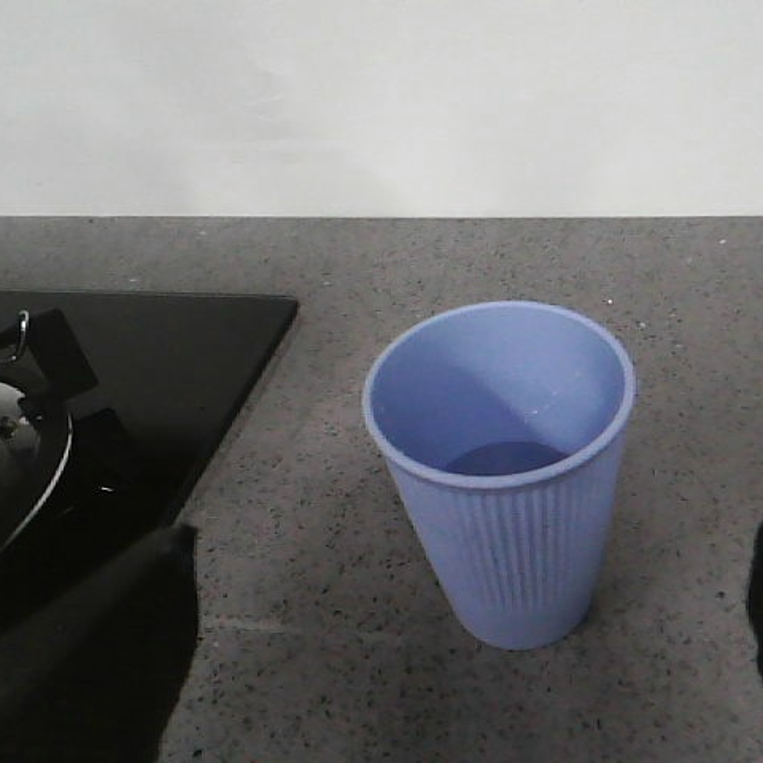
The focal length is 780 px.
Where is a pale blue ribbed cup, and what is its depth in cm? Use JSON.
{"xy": [499, 401], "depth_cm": 28.5}
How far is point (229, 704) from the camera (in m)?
0.278
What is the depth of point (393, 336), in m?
0.433
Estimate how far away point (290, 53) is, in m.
0.473
